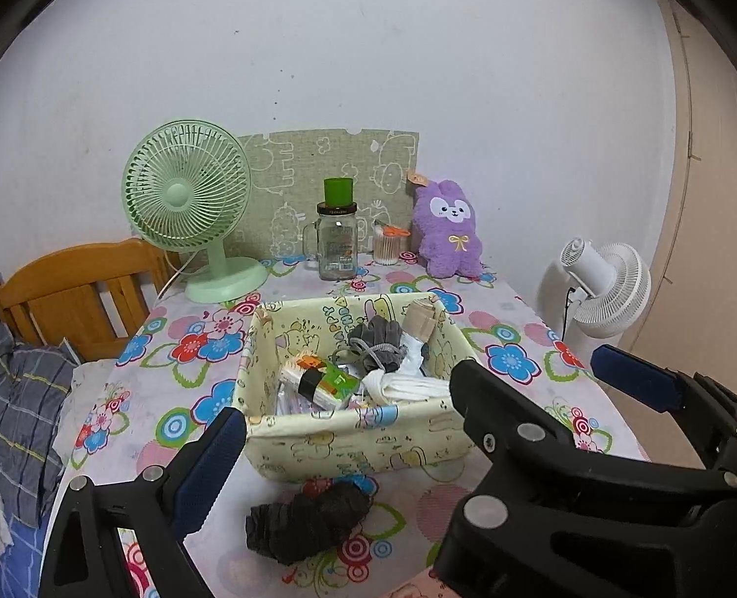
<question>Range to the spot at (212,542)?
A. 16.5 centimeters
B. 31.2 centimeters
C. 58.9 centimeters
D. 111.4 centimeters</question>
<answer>A.</answer>
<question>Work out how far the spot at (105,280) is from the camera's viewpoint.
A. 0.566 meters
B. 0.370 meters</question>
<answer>A.</answer>
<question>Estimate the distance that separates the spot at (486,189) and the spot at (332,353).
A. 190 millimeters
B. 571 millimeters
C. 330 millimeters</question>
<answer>B.</answer>
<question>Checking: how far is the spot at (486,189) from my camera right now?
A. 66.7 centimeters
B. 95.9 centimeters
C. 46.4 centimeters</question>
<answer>A.</answer>
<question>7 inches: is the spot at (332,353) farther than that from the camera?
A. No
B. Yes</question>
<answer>B.</answer>
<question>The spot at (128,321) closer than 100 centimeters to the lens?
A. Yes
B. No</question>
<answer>A.</answer>
